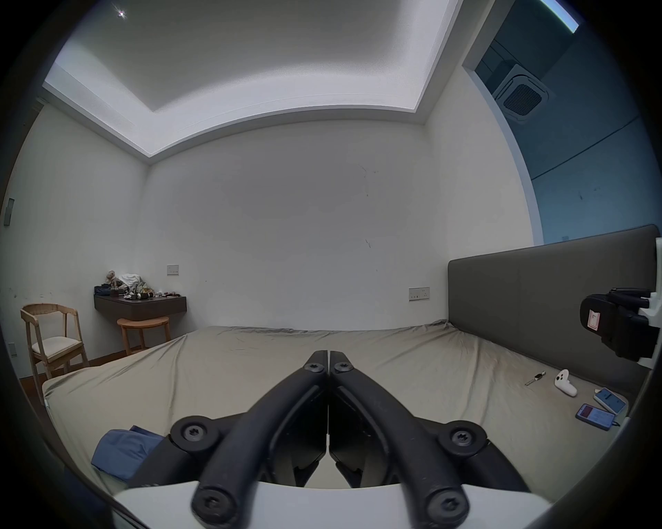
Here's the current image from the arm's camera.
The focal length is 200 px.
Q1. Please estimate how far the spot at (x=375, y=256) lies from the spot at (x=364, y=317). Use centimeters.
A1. 46.9 cm

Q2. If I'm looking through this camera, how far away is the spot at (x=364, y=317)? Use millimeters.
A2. 1426 mm

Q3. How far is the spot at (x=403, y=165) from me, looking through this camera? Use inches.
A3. 58.5 in

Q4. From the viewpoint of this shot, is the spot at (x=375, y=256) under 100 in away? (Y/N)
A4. Y

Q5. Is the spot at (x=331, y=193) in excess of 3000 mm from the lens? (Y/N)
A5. N

